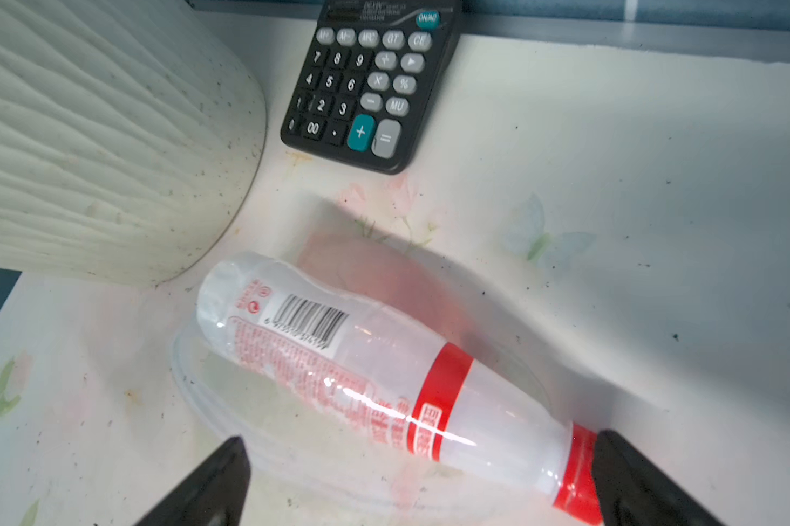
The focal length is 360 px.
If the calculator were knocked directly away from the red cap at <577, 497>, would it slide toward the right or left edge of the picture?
left

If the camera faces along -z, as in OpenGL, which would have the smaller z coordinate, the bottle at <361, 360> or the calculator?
the calculator

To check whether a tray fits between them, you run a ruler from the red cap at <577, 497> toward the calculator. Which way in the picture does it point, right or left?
left

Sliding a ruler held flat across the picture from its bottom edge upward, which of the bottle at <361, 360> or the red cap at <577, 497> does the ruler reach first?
the red cap

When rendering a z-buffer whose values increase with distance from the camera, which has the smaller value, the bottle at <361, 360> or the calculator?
the bottle

